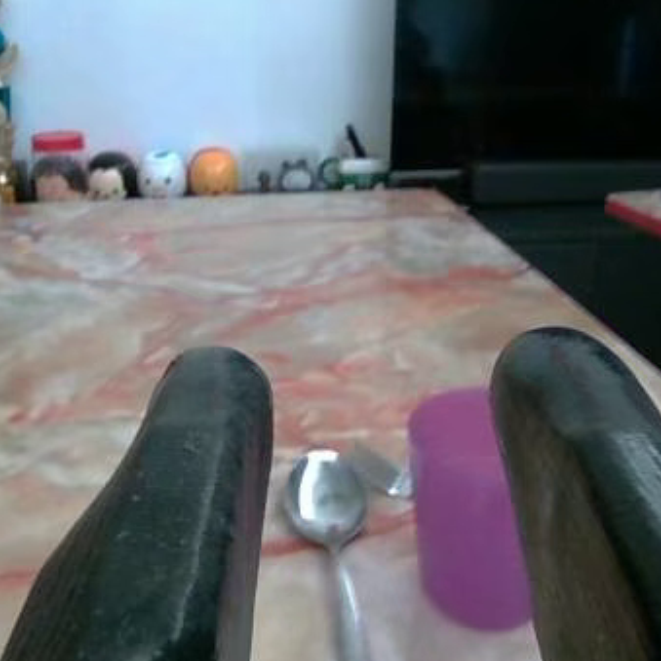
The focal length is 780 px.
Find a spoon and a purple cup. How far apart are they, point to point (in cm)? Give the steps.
Spoon: pixel (326, 502), depth ≈ 38.8 cm
Purple cup: pixel (472, 576), depth ≈ 31.5 cm
Difference across the image ≈ 6.2 cm
Depth difference = 38.8 - 31.5 = 7.3 cm
Total distance = √(difference across the image² + depth difference²) = √(6.2² + 7.3²) = 9.6 cm
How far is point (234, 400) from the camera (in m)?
0.09
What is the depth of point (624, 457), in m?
0.07
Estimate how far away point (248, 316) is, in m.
0.65
